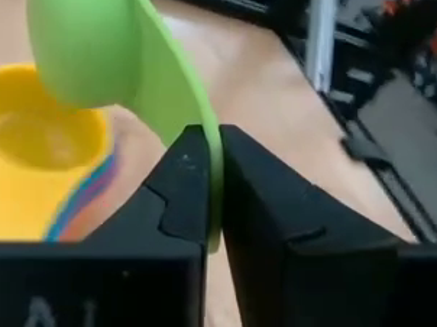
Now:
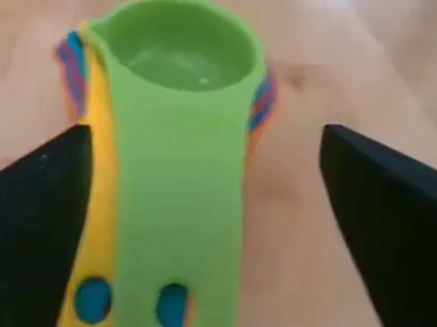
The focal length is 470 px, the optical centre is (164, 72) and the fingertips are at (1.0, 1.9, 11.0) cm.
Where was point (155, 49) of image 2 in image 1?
[18, 112]
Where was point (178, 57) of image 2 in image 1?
[40, 123]
